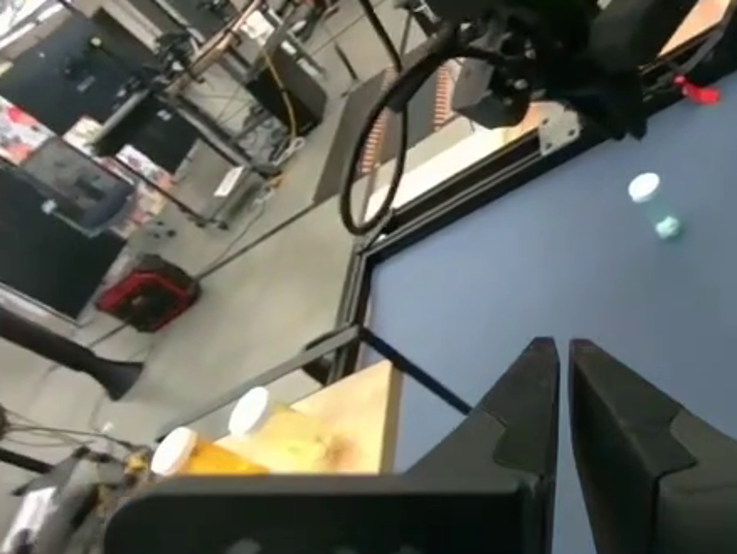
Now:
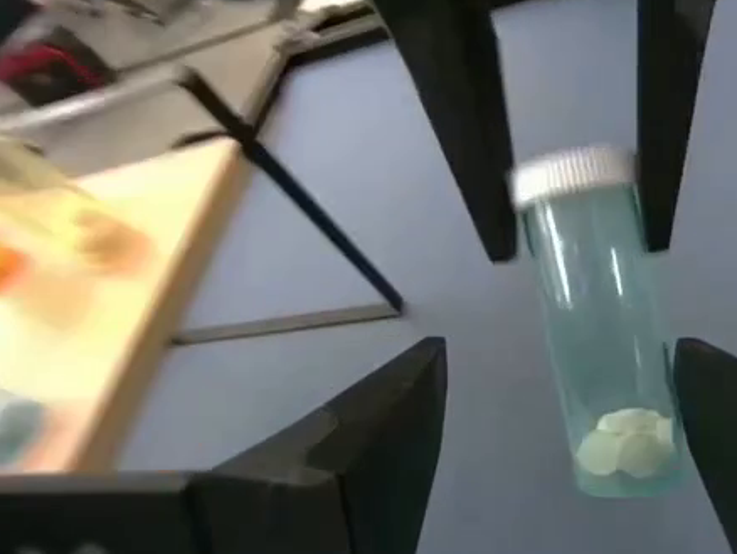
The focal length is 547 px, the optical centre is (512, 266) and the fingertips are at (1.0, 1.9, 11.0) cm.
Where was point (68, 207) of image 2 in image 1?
[311, 432]
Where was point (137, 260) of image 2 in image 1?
[354, 457]
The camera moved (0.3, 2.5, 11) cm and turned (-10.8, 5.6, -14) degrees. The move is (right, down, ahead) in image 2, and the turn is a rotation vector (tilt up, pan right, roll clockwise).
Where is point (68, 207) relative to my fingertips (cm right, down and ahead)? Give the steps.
Match in image 1: (311, 432)
Lens distortion: small
Corrected for the turn = (311, 432) rotated by (10.8, -5.6, 14) degrees = (233, 270)
Parallax in x = 233 - 68 = 165 px
Pixels from centre = 233 - 512 = -279 px
Depth = (focal length * move right - pixels from centre * move ahead) / parallax = (547 * 0.3 - (-279) * 11) / 165 = (164.1 - (-3069)) / 165 = 3233.1 / 165 = 19.6 cm
Right of the camera ≈ -16.2 cm
Down from the camera ≈ -2.1 cm
From the fingertips = (right, down, depth) - fingertips = (-16.2, -2.1, 19.6) - (1.0, 1.9, 11.0) = (-17.2, -4.0, 8.6) cm
If I closed now, would that point be between the fingertips? no
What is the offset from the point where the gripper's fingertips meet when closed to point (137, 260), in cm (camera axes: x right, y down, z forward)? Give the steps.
Match in image 1: (354, 457)
Lens distortion: small
Corrected for the turn = (354, 457) rotated by (10.8, -5.6, 14) degrees = (273, 304)
Parallax in x = 273 - 137 = 136 px
Pixels from centre = 273 - 512 = -239 px
Depth = (focal length * move right - pixels from centre * move ahead) / parallax = (547 * 0.3 - (-239) * 11) / 136 = (164.1 - (-2629)) / 136 = 2793.1 / 136 = 20.5 cm
Right of the camera ≈ -14.3 cm
Down from the camera ≈ -0.2 cm
From the fingertips = (right, down, depth) - fingertips = (-14.3, -0.2, 20.5) - (1.0, 1.9, 11.0) = (-15.3, -2.1, 9.5) cm
If I closed now, would that point be between the fingertips? no
